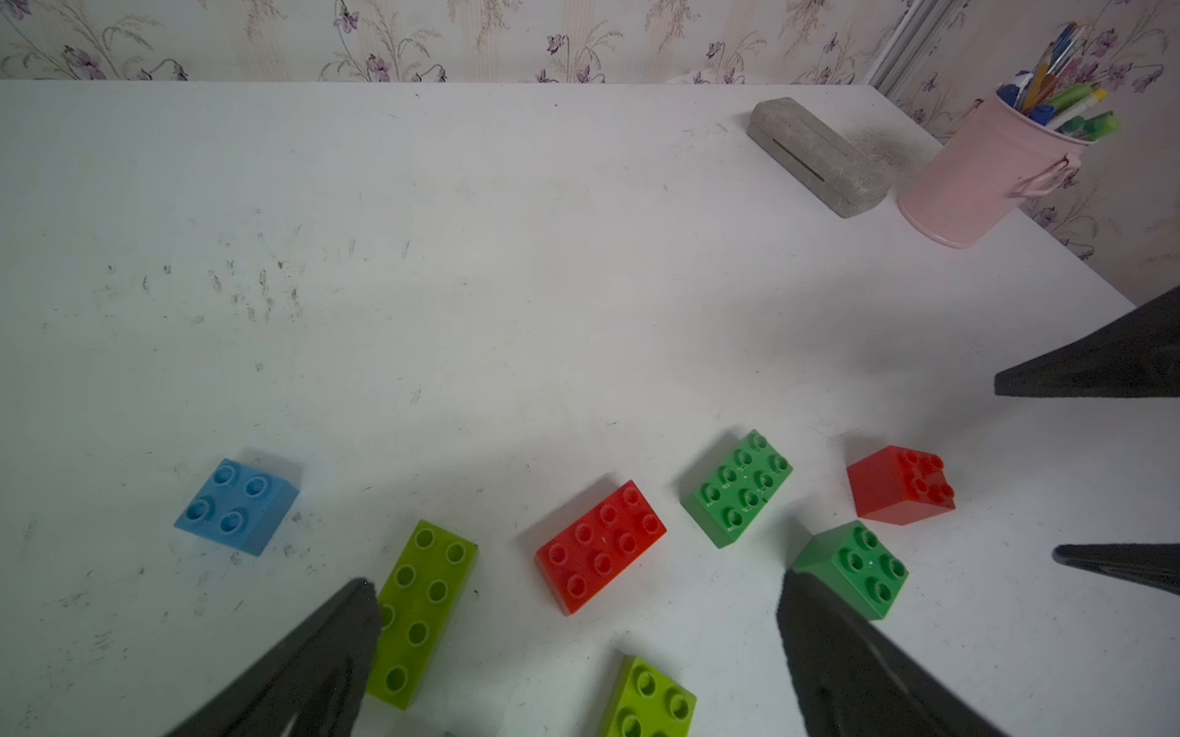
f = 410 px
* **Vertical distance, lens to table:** 237 mm
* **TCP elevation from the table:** 131 mm
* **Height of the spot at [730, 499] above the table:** 19 mm
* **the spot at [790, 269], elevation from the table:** 0 mm
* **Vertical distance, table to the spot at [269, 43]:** 20 mm
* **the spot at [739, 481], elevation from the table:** 20 mm
